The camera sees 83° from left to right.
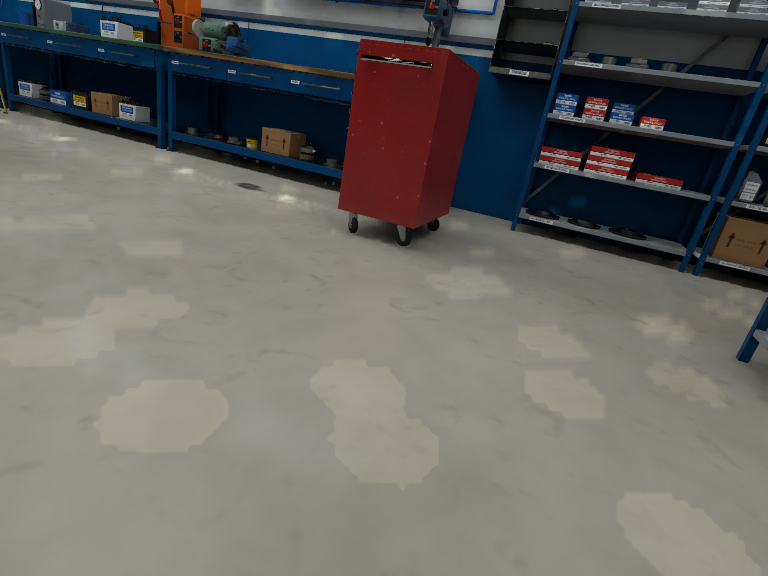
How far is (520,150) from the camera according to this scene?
3.570 m

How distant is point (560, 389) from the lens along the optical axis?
49.08 inches

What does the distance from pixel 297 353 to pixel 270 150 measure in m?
3.079

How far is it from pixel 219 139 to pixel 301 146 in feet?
3.007

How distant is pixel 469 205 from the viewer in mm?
3856

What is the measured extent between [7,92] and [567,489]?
262.45 inches

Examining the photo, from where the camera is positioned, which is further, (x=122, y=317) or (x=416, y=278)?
(x=416, y=278)

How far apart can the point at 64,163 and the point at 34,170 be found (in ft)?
1.128

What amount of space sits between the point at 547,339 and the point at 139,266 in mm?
1478

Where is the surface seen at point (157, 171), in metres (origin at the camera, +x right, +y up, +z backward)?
(-1.651, 0.849, -3.171)

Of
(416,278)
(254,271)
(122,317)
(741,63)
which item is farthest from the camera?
(741,63)

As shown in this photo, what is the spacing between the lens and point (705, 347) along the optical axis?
1.748m

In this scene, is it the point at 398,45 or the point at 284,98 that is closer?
the point at 398,45

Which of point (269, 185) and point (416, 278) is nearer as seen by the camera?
point (416, 278)

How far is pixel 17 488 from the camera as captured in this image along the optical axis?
68.1cm

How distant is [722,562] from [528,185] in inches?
124.14

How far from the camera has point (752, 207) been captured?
2.744m

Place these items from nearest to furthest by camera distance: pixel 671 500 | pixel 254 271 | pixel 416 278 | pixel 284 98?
1. pixel 671 500
2. pixel 254 271
3. pixel 416 278
4. pixel 284 98

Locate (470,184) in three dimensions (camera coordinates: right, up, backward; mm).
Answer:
(756, 905, -3803)

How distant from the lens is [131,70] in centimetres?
496.4

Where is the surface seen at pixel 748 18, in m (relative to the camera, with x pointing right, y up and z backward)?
(2.110, 1.560, -2.519)

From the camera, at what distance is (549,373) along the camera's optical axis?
132.4 centimetres

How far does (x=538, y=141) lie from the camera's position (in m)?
3.123
